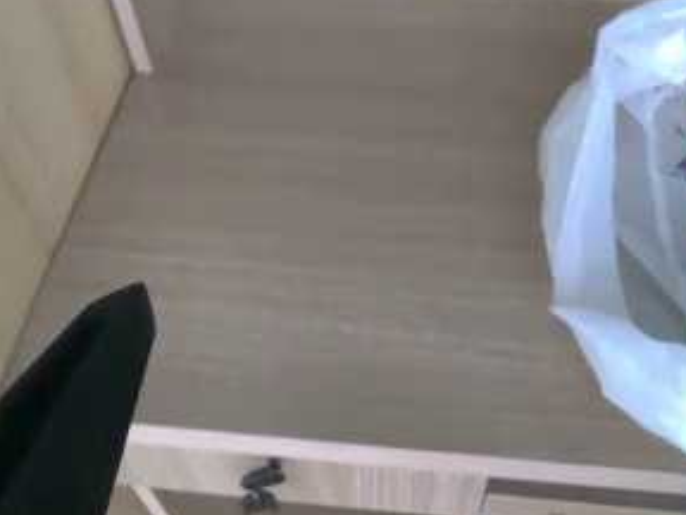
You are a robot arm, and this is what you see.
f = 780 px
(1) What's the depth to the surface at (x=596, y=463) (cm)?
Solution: 45.9 centimeters
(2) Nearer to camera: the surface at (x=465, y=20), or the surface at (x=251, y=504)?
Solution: the surface at (x=251, y=504)
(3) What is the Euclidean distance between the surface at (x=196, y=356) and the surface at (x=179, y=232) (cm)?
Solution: 10.9 centimeters
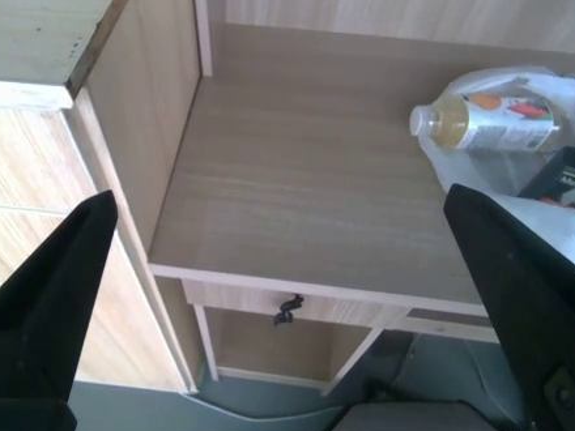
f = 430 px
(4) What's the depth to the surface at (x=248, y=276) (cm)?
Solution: 47.9 centimeters
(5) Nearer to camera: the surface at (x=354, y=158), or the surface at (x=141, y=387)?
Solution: the surface at (x=354, y=158)
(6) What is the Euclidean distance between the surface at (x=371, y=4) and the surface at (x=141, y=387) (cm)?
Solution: 92.9 centimeters
